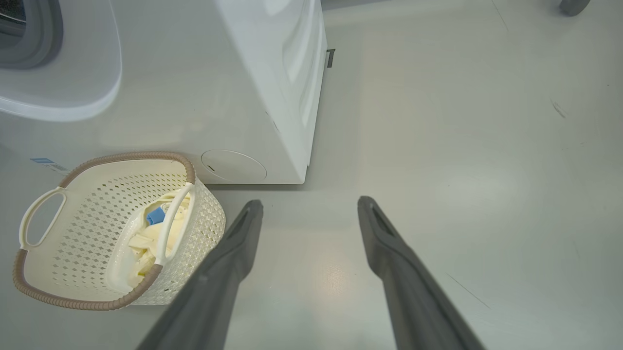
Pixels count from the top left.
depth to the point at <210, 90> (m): 0.25
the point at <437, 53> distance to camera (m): 0.55
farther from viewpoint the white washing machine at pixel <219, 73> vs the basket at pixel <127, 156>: basket
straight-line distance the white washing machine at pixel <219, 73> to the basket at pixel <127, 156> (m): 0.28
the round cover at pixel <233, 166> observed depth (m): 0.39
